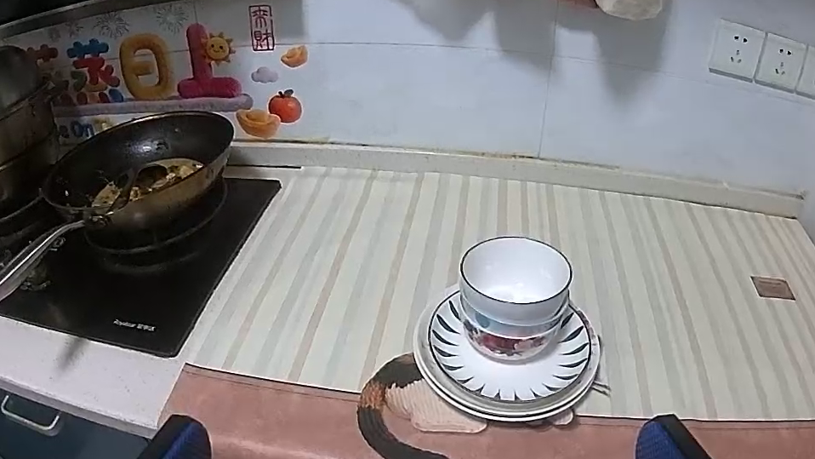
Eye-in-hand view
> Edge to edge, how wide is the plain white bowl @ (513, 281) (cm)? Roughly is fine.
Something like 12 centimetres.
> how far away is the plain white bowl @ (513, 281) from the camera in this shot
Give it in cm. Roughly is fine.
Its depth is about 59 centimetres.
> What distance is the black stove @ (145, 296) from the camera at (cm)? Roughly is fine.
Depth: 69 centimetres.
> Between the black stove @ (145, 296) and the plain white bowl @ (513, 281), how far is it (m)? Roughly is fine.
About 0.52 metres.
